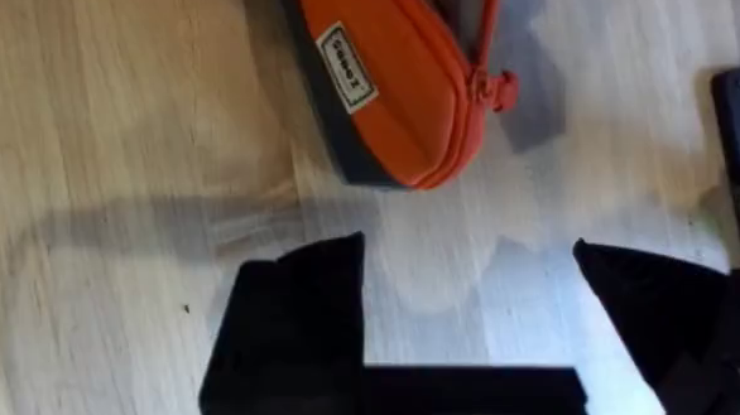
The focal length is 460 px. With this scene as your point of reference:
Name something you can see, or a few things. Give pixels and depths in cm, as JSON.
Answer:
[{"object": "bag", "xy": [384, 75], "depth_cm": 20.0}]

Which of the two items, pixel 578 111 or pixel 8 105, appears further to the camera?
pixel 578 111

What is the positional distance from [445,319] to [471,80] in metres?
0.139

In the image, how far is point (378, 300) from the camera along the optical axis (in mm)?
254

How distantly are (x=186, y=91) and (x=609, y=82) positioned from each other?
0.844 feet

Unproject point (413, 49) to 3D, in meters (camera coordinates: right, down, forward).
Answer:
(0.018, -0.065, 0.190)

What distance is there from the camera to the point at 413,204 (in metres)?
0.261

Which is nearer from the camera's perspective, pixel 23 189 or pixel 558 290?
pixel 23 189

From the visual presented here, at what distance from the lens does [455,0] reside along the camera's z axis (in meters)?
0.193

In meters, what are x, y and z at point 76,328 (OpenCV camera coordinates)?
(-0.139, 0.057, 0.217)

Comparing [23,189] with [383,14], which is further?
[23,189]

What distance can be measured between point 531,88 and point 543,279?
11.7cm

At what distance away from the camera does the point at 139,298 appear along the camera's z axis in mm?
224

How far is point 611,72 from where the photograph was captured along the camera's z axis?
0.977ft

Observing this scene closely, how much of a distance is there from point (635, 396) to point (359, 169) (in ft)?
0.746

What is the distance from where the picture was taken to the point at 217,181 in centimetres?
23.5

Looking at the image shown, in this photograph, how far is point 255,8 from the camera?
0.242 meters

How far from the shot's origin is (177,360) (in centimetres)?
22.8
